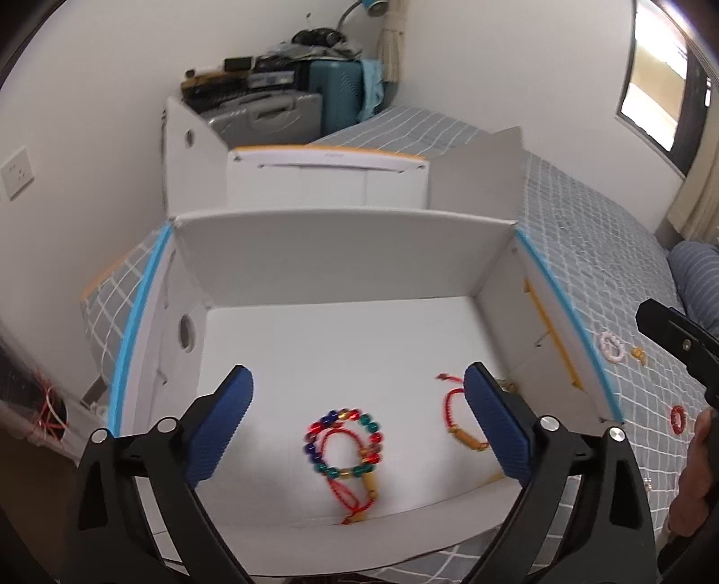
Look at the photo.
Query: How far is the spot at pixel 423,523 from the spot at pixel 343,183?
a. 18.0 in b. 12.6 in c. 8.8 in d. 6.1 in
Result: a
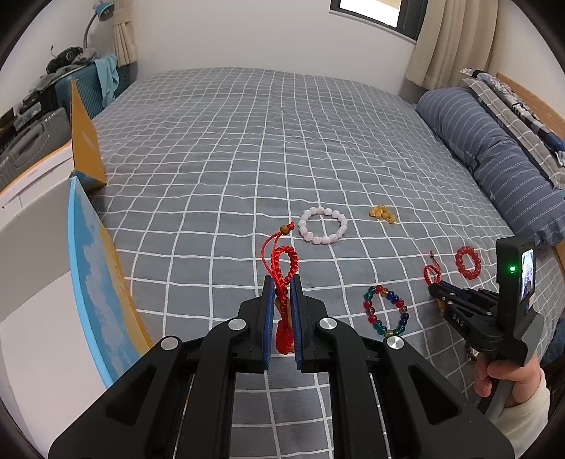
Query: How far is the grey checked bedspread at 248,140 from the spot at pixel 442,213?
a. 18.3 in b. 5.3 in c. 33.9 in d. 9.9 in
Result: a
